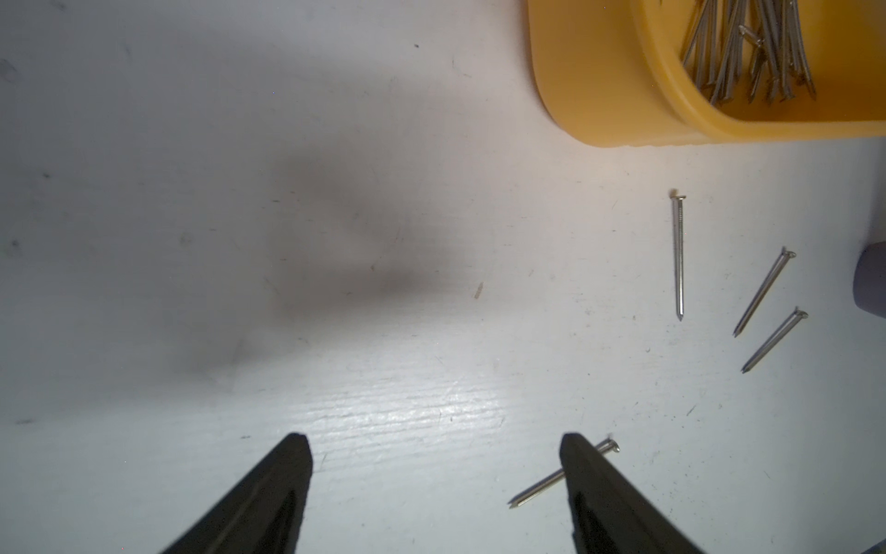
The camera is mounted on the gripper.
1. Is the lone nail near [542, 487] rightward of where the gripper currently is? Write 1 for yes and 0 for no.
1
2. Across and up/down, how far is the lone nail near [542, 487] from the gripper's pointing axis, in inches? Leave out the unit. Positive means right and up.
2.3, -3.7
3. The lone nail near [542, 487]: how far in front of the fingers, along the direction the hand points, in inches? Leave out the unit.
1.7
